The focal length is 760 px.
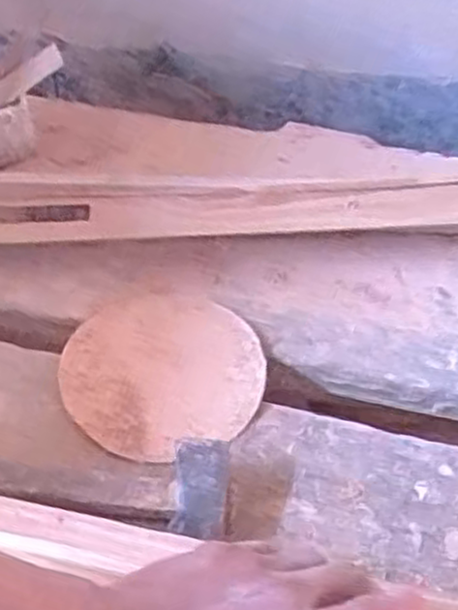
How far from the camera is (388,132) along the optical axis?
100.2cm

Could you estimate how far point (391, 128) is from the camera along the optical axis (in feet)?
3.267

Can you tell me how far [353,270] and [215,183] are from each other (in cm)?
15.9

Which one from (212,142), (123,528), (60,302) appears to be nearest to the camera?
(123,528)

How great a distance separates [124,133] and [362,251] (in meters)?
0.314

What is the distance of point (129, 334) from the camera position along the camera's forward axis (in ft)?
2.250

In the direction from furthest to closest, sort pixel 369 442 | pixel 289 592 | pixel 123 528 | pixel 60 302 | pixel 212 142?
pixel 212 142, pixel 60 302, pixel 369 442, pixel 123 528, pixel 289 592

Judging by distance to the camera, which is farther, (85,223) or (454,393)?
(85,223)

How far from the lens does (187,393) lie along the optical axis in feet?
2.094

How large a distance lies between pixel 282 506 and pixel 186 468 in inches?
3.26

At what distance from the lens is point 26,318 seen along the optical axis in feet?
2.353

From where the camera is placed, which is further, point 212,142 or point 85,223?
point 212,142

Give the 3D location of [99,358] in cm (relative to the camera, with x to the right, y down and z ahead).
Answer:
(-11.4, 4.7, 66.1)

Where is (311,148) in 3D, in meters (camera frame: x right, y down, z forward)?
(0.092, -0.176, 0.898)

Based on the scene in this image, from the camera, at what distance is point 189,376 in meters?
0.652

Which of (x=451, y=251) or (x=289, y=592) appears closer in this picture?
(x=289, y=592)

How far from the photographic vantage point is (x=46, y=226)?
732 mm

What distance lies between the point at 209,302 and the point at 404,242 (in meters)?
0.208

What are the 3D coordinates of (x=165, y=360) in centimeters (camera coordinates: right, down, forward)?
(-5.6, 4.9, 66.6)

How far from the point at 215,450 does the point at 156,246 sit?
278mm

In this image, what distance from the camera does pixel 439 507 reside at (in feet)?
1.904

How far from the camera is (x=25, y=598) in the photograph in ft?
0.908

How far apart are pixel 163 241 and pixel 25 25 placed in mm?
436
